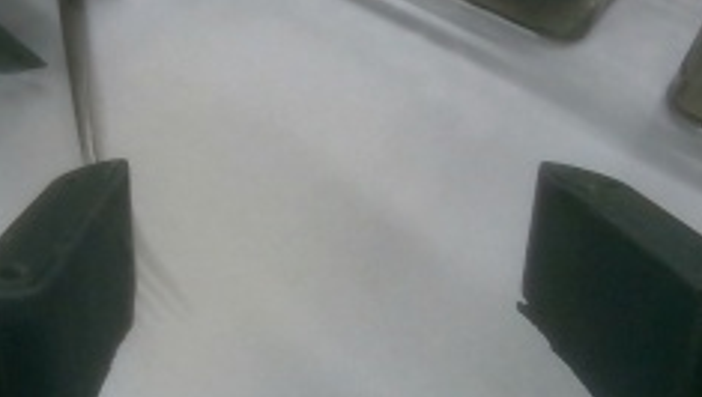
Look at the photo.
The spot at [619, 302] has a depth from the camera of 0.08 m.
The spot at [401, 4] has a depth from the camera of 0.26 m.
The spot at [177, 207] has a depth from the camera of 0.22 m.
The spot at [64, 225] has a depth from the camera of 0.08 m.
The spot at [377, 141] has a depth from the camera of 0.23 m.
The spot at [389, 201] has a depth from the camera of 0.22 m.
